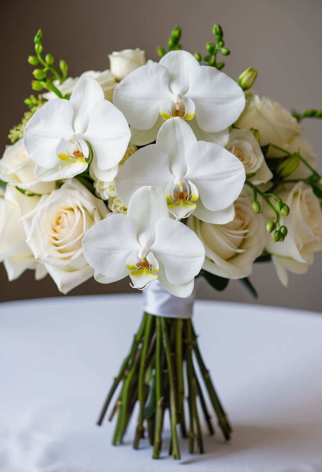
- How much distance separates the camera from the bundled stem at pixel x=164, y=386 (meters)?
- 0.637m.
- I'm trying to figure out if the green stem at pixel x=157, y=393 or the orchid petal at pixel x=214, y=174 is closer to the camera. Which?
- The orchid petal.
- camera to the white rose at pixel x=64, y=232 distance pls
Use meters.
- 0.565m.
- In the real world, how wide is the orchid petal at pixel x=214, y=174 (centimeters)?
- 4.8cm.
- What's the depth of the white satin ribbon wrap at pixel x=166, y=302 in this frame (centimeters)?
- 62.0cm.
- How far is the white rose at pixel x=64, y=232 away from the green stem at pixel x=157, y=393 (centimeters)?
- 16.1cm.
